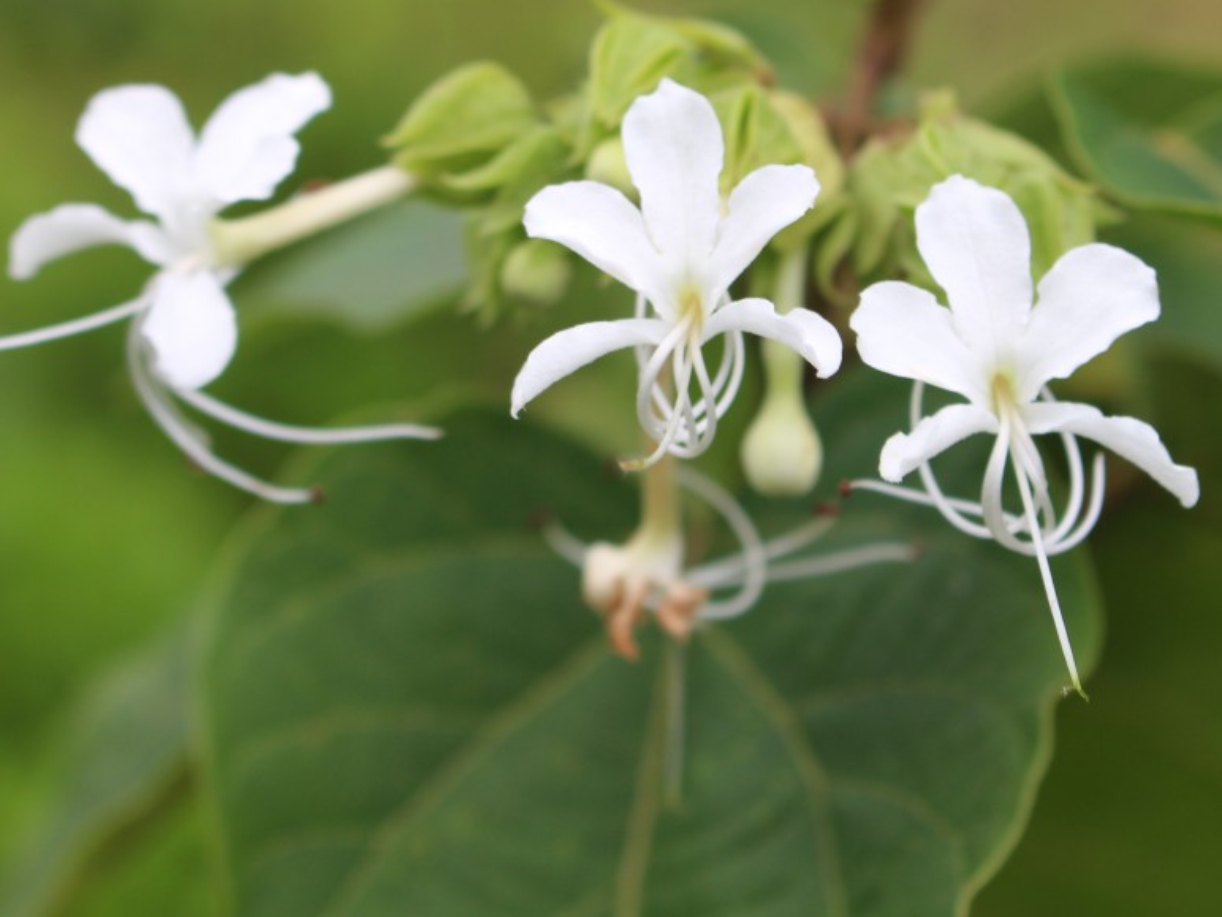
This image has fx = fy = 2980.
How far does the white flower cluster at [667, 328] lie from the point of view of this shot?
about 7.9 in
Depth-wise, which is further back, the spot at pixel [493, 738] or the clerodendrum flower at [179, 251]?
the spot at pixel [493, 738]
camera to the white petal lobe at [979, 260] distance pls
about 7.8 in
How do the spot at pixel [271, 669] and the spot at pixel [689, 287] compare, which is closer to the camera?
the spot at pixel [689, 287]
